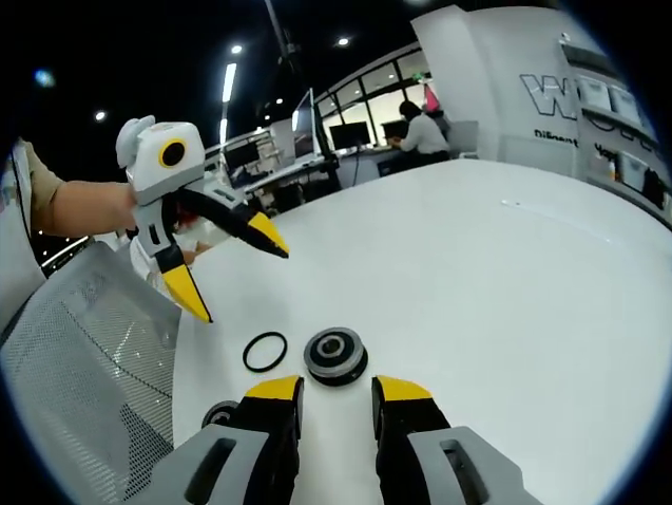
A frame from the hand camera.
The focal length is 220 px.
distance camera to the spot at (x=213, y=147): 409 cm.
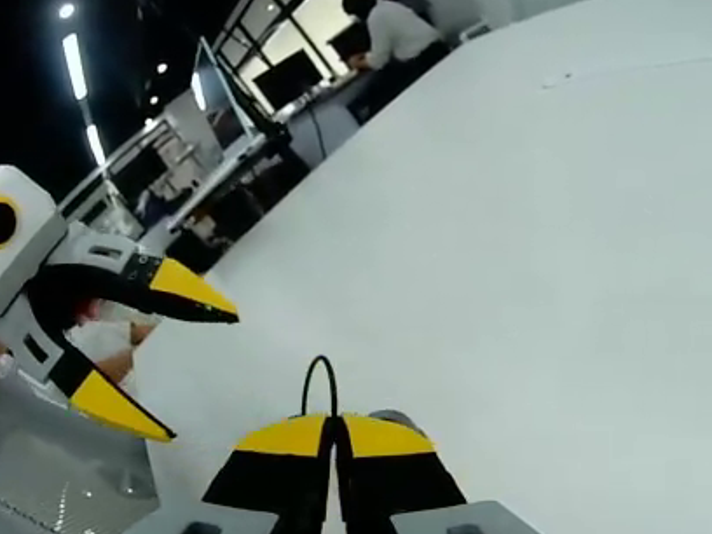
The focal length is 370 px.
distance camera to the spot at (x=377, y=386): 20 cm.
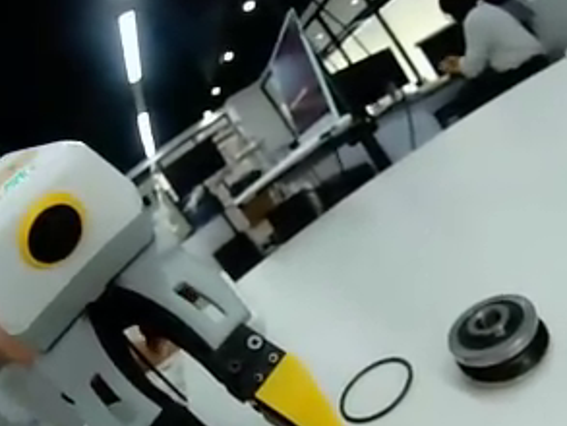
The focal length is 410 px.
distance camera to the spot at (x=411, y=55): 376 cm.
